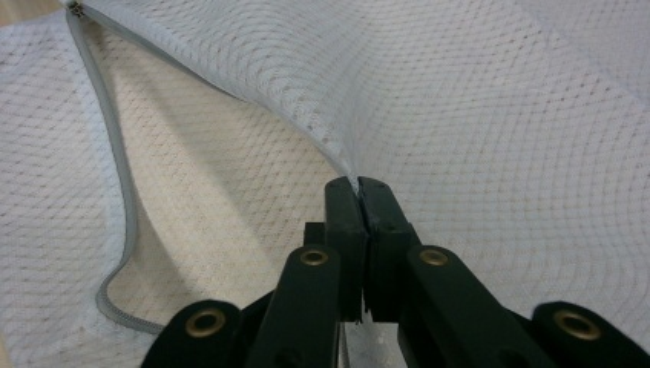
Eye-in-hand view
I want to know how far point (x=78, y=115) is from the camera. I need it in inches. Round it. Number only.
7
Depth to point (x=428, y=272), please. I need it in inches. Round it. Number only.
3
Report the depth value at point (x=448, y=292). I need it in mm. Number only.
61
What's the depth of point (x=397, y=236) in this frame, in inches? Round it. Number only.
3
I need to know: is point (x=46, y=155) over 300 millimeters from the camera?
No.
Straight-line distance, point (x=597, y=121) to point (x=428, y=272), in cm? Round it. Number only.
19
